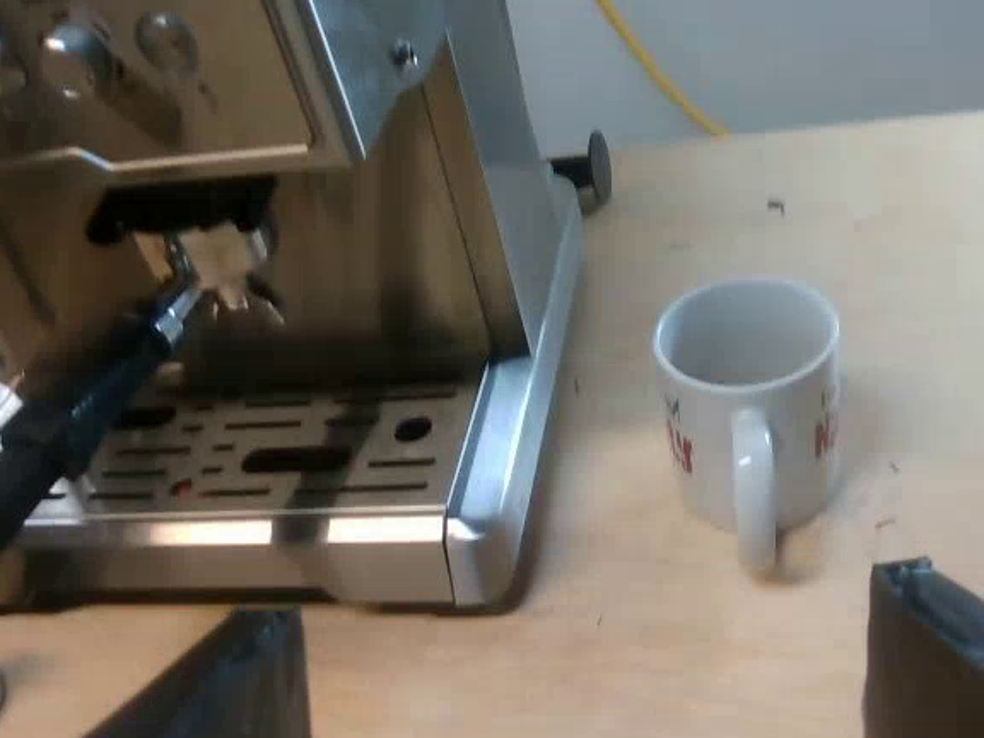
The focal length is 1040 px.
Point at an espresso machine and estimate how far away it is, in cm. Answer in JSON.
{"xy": [301, 188], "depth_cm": 49.3}
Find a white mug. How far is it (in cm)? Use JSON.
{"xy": [745, 347], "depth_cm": 51.0}
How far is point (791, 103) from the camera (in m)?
1.249
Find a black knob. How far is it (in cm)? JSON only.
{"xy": [590, 171], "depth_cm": 71.7}
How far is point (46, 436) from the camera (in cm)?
38.0
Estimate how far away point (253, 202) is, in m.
0.433
